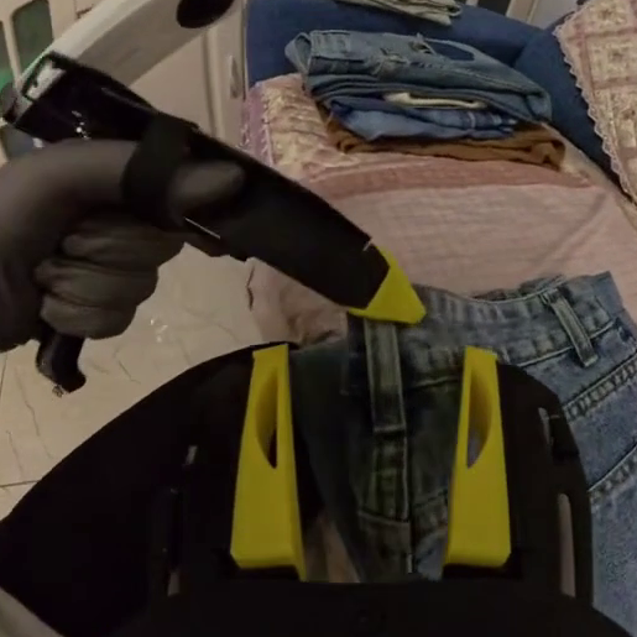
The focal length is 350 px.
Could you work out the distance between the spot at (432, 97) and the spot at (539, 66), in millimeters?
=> Roughly 448 mm
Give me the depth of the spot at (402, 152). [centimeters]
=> Roughly 50.1 cm
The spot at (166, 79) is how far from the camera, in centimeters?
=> Roughly 98.4 cm
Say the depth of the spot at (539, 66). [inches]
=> Roughly 23.9 in
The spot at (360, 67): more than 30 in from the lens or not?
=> No
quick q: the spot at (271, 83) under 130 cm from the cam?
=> Yes
